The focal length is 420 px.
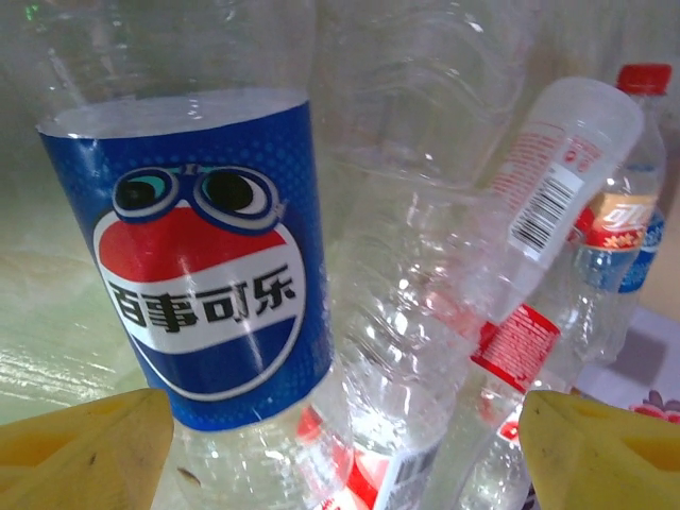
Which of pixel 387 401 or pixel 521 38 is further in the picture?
pixel 521 38

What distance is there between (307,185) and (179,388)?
2.25 inches

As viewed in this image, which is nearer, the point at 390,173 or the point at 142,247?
the point at 142,247

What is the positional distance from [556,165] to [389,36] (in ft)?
0.343

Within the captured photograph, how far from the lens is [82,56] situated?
0.343 feet

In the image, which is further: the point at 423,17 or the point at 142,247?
the point at 423,17

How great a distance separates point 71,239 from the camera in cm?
11.8

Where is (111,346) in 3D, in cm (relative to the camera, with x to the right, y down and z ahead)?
(-7.5, 3.0, 13.6)

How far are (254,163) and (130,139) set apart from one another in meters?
0.022

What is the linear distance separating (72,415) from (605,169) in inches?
9.30

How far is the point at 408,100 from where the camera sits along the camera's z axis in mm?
187

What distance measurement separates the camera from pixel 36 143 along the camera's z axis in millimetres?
105

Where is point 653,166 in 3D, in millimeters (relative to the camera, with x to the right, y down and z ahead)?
(233, -66, 306)

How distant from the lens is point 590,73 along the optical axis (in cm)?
29.9

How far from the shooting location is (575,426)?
0.073m

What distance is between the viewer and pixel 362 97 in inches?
6.64

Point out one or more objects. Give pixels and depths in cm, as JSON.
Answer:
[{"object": "Pepsi-labelled bottle", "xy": [214, 266], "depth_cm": 8.5}]

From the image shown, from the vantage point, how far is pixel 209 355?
95 millimetres
